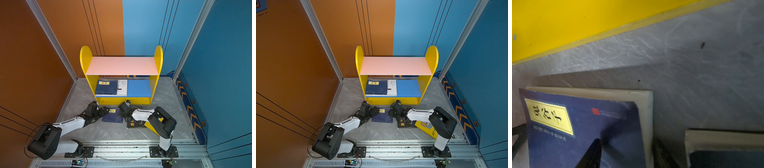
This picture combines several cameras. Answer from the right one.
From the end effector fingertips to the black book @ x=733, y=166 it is 6.6 centimeters.
